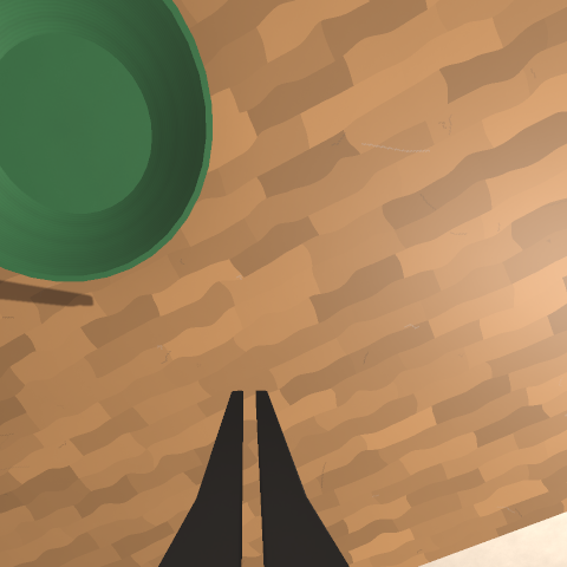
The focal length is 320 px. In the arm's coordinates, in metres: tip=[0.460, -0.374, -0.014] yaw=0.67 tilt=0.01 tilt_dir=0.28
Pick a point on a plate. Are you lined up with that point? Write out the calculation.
Plate: at (45, 125)
Going straight down, the gripper lands at: (246, 323)
Gap right in the image ≈ -0.099 m
Gap up in the image ≈ 0.110 m
Image right, in the arm's axes = (cos(yaw), sin(yaw)) = (cos(0.67), sin(0.67)) = (0.784, 0.621)
Image up, in the arm's axes = (-sin(yaw), cos(yaw)) = (-0.621, 0.784)
Move = gap right × image right + gap up × image up = -0.099 × (0.784, 0.621) + 0.110 × (-0.621, 0.784) = (-0.146, 0.025) m
New position = tip + move = (0.460, -0.374) + (-0.146, 0.025) = (0.314, -0.349) m
Distance to move = √((-0.146)² + 0.025²) = 0.148 m
Lined up (within 0.02 m)? 0.148 ≥ 0.02, so no
